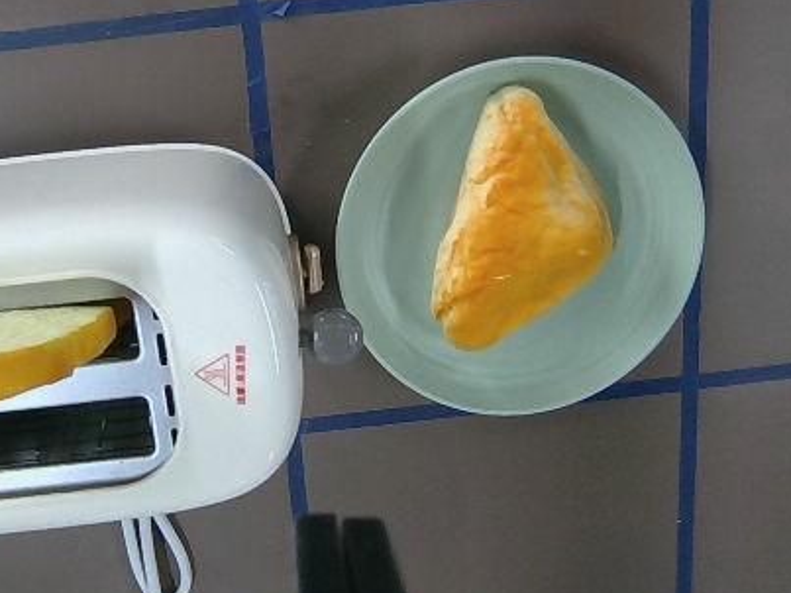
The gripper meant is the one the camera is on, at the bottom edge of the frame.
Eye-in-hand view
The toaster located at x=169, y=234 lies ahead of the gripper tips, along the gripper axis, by 0.189m.
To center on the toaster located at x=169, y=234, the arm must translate left.
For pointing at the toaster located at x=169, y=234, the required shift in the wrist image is up.
